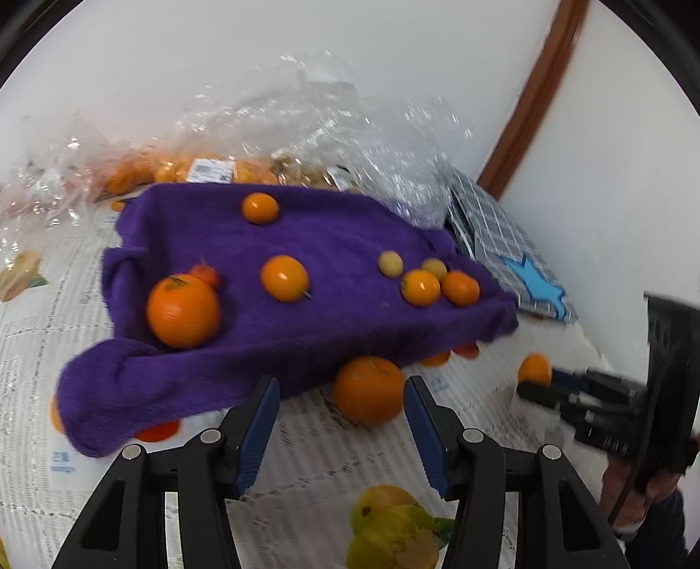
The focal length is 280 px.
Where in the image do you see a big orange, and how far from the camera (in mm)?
[183,309], 125 mm

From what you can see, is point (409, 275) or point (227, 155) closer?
point (409, 275)

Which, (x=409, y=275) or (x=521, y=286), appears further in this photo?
(x=521, y=286)

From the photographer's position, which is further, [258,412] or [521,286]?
[521,286]

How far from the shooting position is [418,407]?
9.0 centimetres

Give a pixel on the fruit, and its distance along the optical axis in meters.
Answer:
(534, 368), 0.182 meters

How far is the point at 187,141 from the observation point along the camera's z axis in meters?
0.294

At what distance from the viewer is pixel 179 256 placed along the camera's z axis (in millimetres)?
197

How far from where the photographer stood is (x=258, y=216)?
25.9 centimetres

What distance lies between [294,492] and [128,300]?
0.427 feet

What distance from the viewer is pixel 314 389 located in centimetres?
15.6

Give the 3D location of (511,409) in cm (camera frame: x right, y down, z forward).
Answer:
(13.7, 10.1, 19.1)

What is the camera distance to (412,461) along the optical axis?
0.137 m

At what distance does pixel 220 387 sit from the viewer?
117 millimetres

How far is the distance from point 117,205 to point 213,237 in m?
0.142

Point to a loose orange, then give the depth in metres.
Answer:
(368,389), 0.135 metres

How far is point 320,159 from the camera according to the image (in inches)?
14.07

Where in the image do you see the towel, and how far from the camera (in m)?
(337, 312), 0.207 m

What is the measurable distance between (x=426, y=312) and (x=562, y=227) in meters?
0.531

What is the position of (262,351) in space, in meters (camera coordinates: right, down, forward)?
(-0.041, 0.031, 0.123)

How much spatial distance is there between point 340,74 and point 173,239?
1.214 ft
